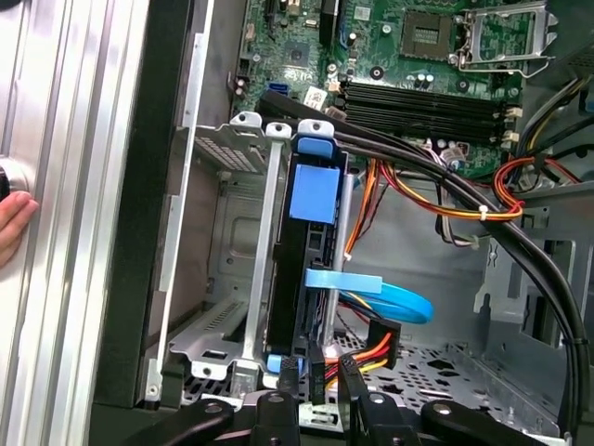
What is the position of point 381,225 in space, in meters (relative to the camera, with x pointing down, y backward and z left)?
(-0.002, -0.333, -0.077)

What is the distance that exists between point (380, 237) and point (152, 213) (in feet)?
0.73

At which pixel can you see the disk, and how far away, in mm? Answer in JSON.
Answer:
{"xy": [284, 251], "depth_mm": 181}

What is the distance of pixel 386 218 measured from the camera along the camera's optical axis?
13.11 inches

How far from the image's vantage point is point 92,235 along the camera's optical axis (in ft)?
1.12

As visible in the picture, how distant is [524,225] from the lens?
28.5 cm

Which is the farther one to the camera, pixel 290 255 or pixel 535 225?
pixel 535 225

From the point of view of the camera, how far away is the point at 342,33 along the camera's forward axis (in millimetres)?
306

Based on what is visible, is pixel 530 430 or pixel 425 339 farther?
pixel 425 339

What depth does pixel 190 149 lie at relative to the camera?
169 mm

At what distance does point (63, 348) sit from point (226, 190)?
214 millimetres

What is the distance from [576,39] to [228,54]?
10.15 inches

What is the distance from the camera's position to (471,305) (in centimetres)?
32.9

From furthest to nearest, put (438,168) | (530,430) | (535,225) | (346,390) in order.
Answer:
(535,225), (438,168), (530,430), (346,390)

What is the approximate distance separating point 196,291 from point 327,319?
0.14 meters

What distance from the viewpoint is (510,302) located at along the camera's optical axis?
269 millimetres

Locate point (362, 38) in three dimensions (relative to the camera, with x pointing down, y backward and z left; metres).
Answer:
(-0.164, -0.317, -0.057)

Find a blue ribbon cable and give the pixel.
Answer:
(391, 301)

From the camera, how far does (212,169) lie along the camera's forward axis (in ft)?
0.96
